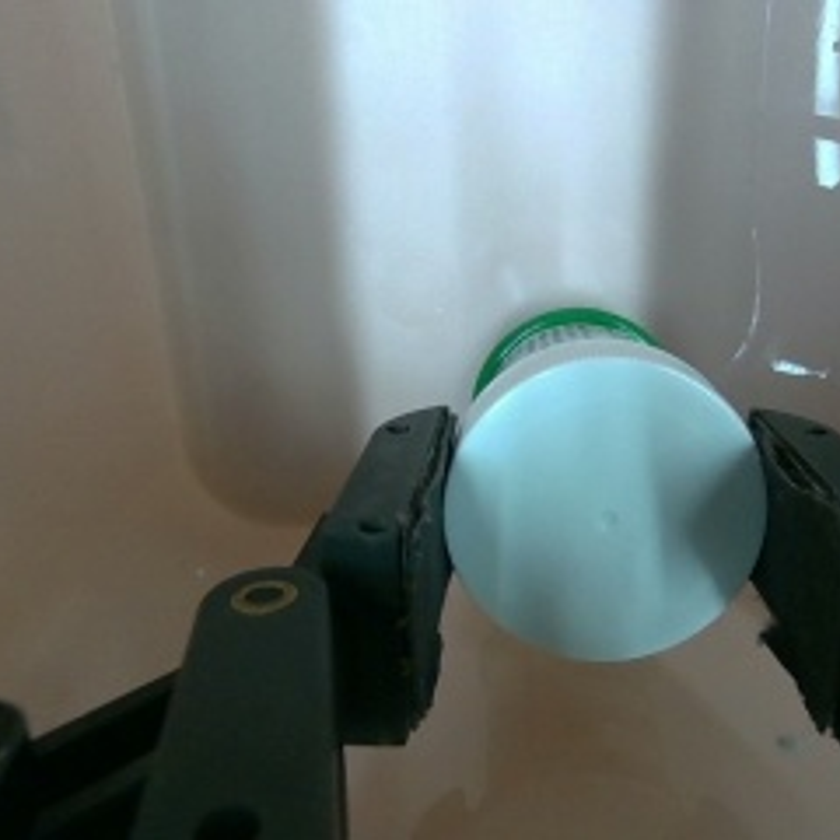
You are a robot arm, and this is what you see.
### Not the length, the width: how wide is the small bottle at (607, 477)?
0.038 metres

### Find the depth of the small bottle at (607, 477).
Roughly 0.087 metres.

